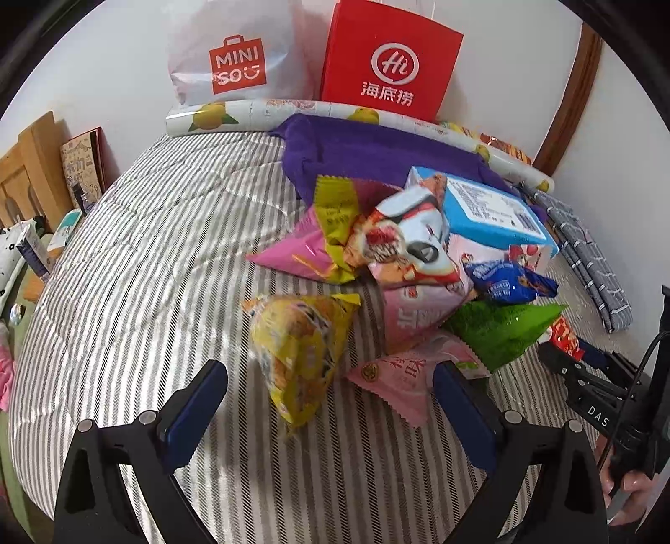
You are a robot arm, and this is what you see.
Q1. Give me the depth of the purple towel at column 369, row 155.
A1. roughly 0.335 metres

Q2. Please tell me the depth of the striped bed cover at column 147, row 260 as seen from the camera.
A2. roughly 0.172 metres

Q3. which is deeper the pink packet at column 402, row 381 or the yellow packet at column 297, row 356
A3. the pink packet

Q4. Does the camera see the point at column 324, row 209 from a shorter distance than the rolled lemon-print sheet at column 251, row 115? Return a boolean.
A4. true

